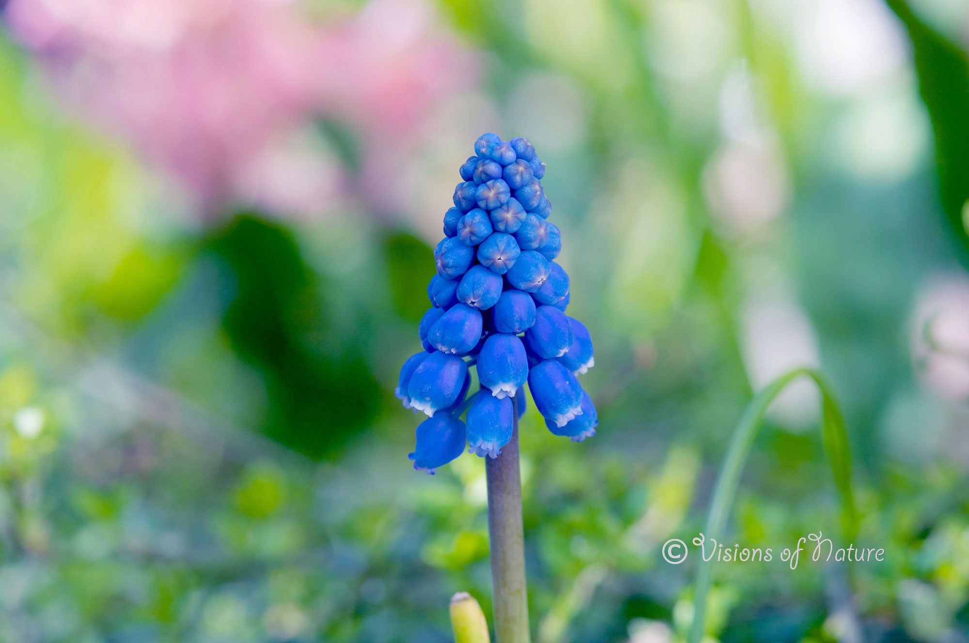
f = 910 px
is the bell-shaped blue floret at (x=502, y=364) further away than 10 centimeters from cam
=> No.
Can you tell how far the blue grape hyacinth flower at (x=496, y=315) is from the camera?
=> Approx. 8.8 centimeters.
Please give distance of the bell-shaped blue floret at (x=502, y=364) from the blue grape hyacinth flower at (x=496, y=315).
=> Approx. 0.5 centimeters.
which one closer to camera, the spot at (x=122, y=543) or the spot at (x=492, y=278)?
=> The spot at (x=492, y=278).
Can you tell how far the spot at (x=846, y=549) is from the camera?
=> Approx. 11.6 centimeters.
Calculate the distance from the spot at (x=512, y=196) to the spot at (x=122, y=543).
=> Approx. 7.3 centimeters.
